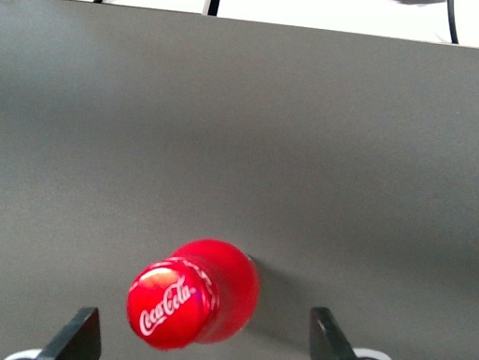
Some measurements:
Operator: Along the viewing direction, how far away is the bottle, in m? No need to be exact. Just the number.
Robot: 0.11
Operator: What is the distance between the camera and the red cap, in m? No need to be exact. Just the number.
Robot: 0.11
